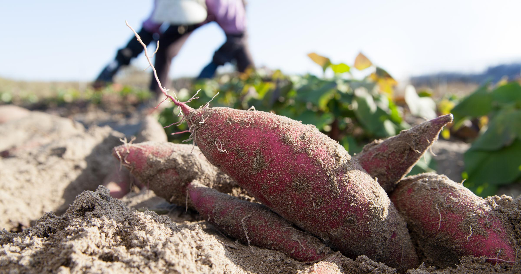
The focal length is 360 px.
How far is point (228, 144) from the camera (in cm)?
27.2
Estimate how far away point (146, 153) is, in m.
0.324
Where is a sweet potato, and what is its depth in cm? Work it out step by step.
Location: (254, 224)
Edges: (188, 192), (325, 256)
Apparent span = sqrt((325 - 188)^2 + (256 - 192)^2) = 151 px
Real span: about 12.0 cm
Distance = focal length * real span / apparent span = 360 * 12.0 / 151 = 28.6 cm
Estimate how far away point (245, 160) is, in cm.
27.0
